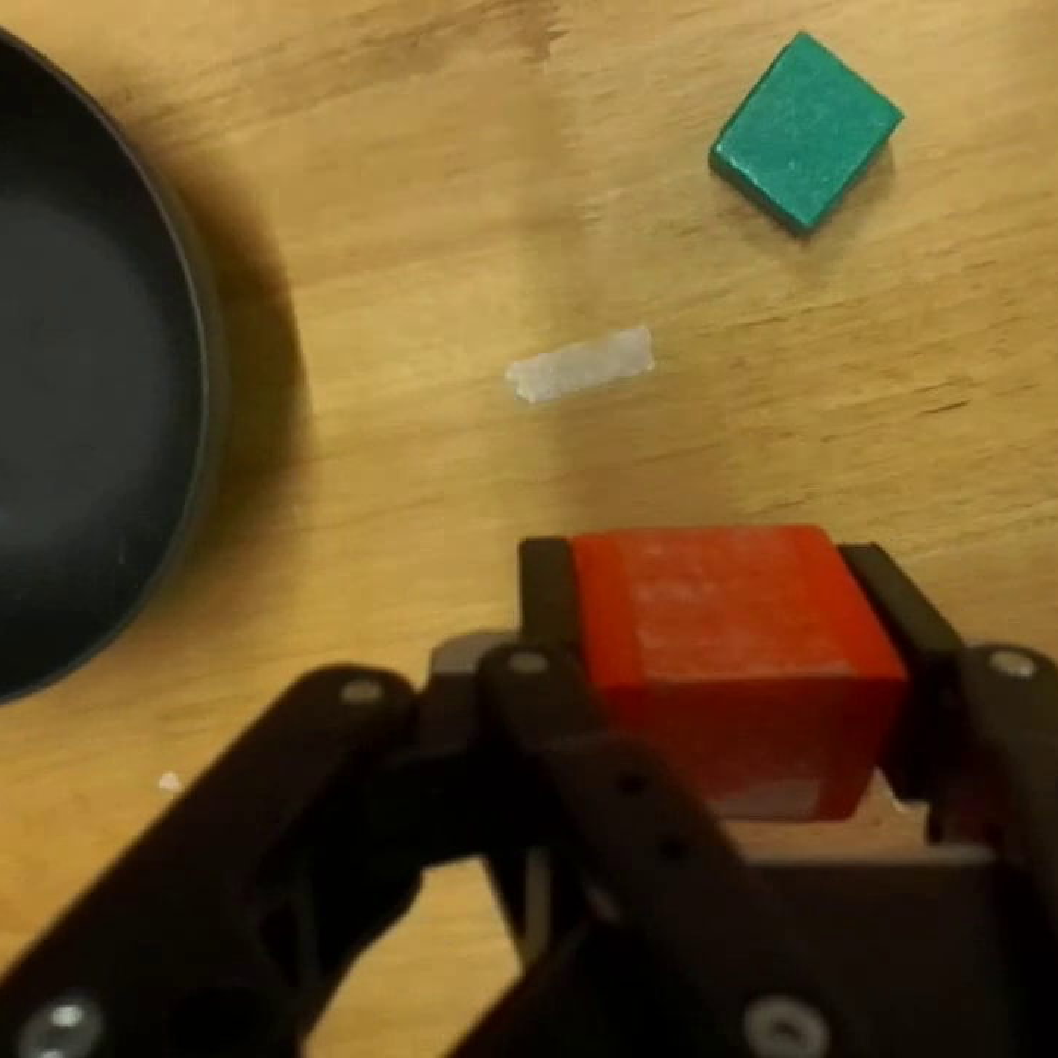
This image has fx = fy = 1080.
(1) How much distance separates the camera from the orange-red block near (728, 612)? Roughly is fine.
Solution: 140mm
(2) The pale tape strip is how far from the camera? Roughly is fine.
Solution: 297mm
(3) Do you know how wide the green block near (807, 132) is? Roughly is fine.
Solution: 34mm
